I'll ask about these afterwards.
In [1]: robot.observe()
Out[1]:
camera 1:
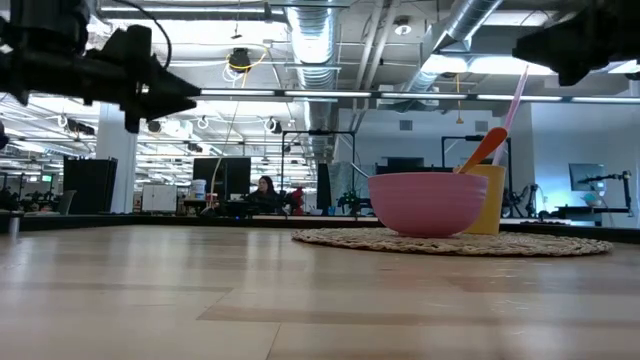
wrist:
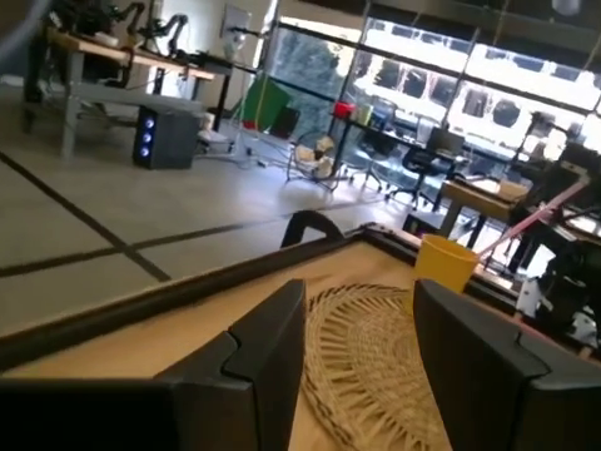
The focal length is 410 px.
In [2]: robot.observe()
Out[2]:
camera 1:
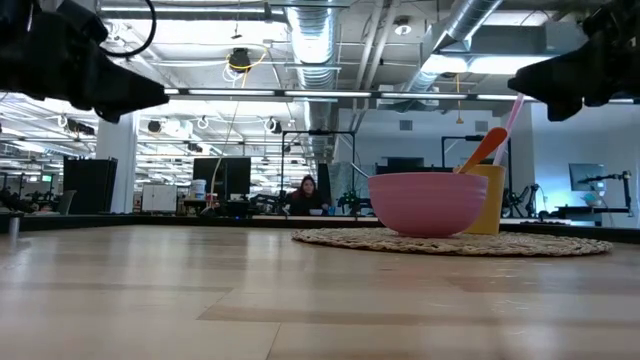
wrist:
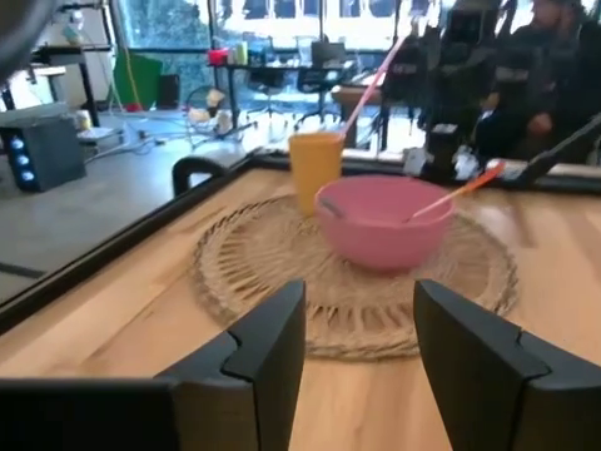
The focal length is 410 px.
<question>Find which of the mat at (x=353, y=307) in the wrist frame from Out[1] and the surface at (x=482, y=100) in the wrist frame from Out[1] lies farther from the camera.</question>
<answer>The surface at (x=482, y=100) in the wrist frame from Out[1]</answer>
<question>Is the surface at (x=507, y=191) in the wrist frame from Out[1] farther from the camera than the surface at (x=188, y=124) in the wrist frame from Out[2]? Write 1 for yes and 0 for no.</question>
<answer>0</answer>
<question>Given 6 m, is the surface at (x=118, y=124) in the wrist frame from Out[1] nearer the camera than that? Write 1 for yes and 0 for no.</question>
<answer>1</answer>
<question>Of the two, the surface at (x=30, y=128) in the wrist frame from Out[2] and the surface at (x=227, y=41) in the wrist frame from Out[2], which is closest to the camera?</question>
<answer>The surface at (x=30, y=128) in the wrist frame from Out[2]</answer>
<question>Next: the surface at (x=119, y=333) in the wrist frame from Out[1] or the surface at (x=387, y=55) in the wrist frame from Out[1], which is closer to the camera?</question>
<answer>The surface at (x=119, y=333) in the wrist frame from Out[1]</answer>
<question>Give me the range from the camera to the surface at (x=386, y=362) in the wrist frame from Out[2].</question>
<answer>0.33 m</answer>
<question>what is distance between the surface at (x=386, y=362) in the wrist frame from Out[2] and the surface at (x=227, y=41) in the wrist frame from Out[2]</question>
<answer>4.93 m</answer>
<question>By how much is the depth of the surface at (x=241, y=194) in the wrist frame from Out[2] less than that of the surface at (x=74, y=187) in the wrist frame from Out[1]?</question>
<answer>2.09 m</answer>
